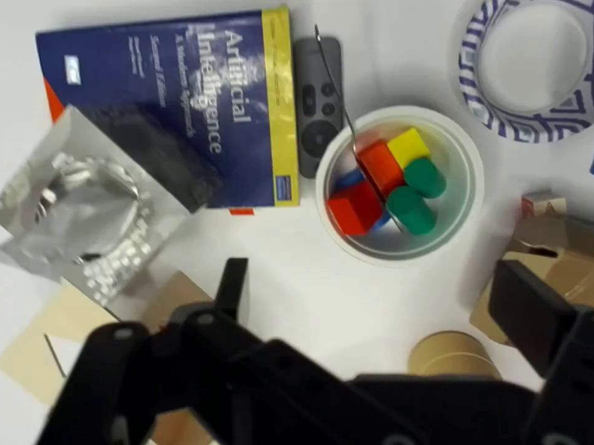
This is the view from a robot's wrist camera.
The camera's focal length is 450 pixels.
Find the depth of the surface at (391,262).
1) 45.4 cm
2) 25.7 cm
1
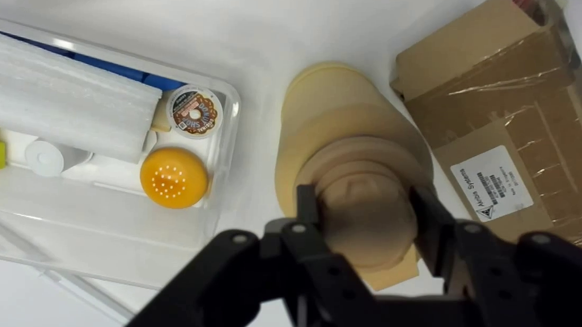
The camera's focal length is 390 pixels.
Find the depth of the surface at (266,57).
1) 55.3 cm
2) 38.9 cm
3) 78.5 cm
2
